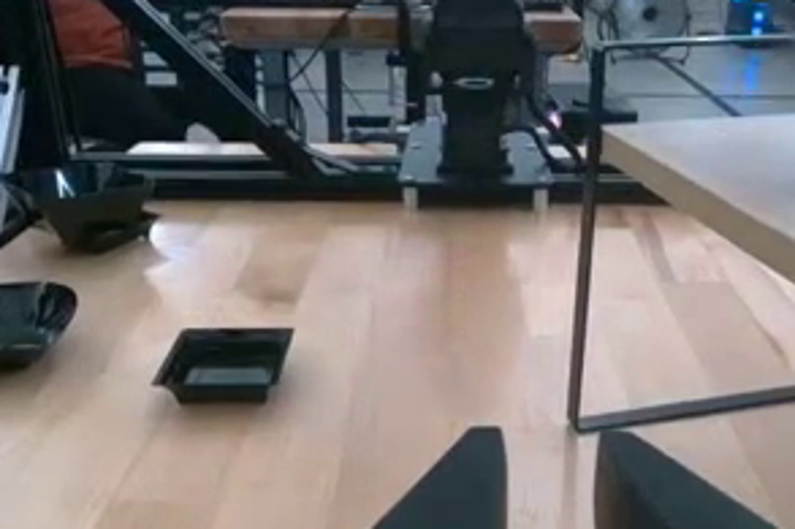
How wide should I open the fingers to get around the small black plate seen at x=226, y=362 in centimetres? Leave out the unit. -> 6.6
